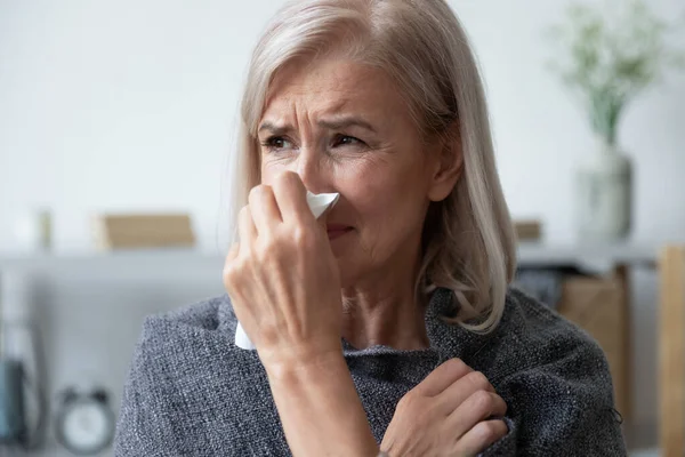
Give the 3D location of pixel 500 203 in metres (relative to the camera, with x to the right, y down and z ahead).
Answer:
(0.25, -0.04, 1.42)

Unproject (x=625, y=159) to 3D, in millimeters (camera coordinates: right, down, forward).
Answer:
(906, -222, 2852)

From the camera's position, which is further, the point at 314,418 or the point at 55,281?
the point at 55,281

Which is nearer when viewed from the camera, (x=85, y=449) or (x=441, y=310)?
(x=441, y=310)

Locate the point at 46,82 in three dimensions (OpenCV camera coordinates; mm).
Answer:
(-1083, -532, 3248)

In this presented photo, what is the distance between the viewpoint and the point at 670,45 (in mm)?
3162

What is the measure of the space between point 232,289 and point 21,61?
2506 millimetres

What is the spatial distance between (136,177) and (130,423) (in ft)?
7.04

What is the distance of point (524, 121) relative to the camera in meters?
3.22

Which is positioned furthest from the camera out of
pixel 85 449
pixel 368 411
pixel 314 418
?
pixel 85 449

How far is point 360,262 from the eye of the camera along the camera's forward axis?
1.25 m

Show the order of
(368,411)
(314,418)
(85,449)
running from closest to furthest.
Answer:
(314,418)
(368,411)
(85,449)

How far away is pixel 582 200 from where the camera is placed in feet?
9.52

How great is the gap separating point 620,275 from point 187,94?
5.49 feet

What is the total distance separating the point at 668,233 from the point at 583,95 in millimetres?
595

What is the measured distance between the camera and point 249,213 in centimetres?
109

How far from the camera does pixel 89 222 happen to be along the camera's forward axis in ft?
10.6

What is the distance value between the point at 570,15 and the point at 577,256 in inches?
37.4

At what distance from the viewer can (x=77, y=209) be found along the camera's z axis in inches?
129

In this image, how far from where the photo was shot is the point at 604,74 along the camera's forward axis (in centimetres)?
299

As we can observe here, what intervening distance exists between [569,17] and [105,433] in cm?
217

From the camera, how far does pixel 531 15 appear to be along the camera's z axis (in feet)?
10.5

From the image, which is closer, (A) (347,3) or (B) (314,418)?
(B) (314,418)
